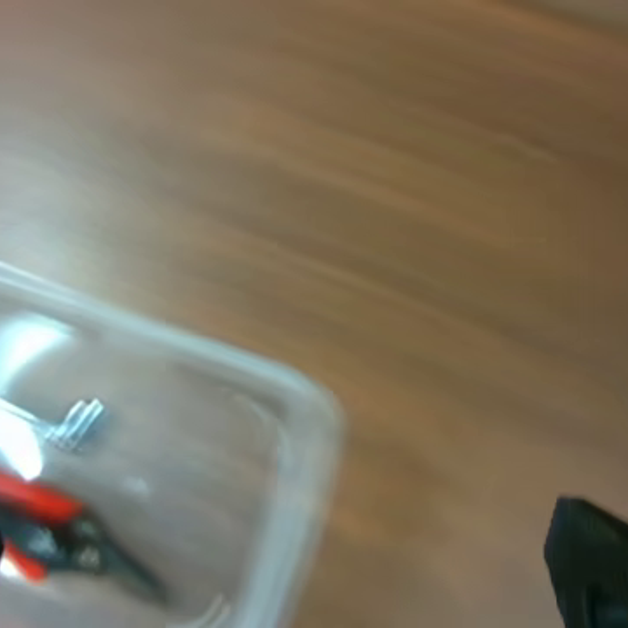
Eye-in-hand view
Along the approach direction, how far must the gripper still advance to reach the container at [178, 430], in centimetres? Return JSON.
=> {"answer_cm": 22.5}
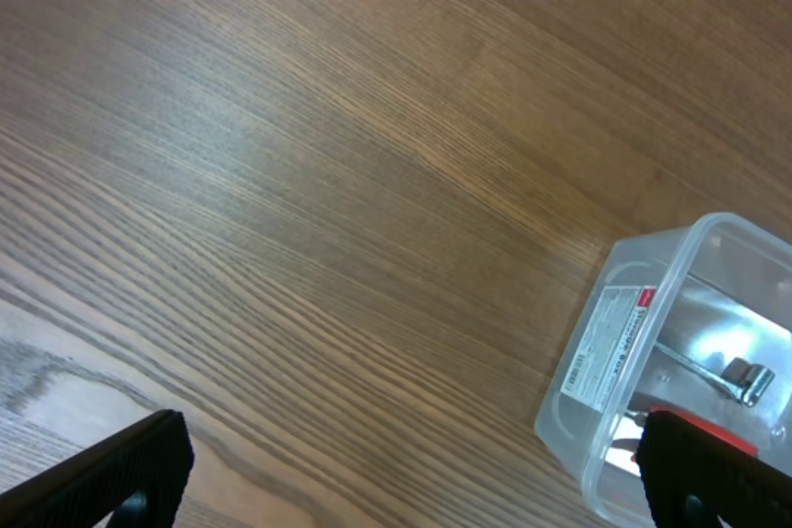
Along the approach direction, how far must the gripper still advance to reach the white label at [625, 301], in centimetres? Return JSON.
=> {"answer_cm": 18.6}
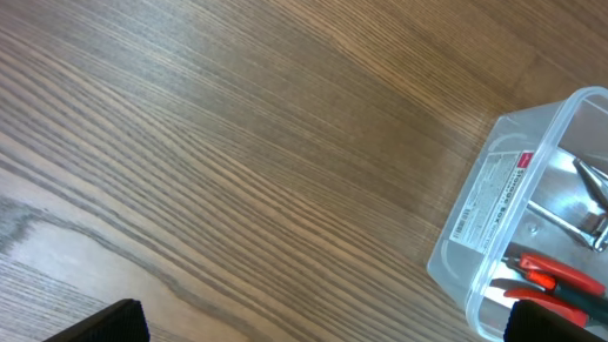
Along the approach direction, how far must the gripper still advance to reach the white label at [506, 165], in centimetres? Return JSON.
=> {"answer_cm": 19.1}
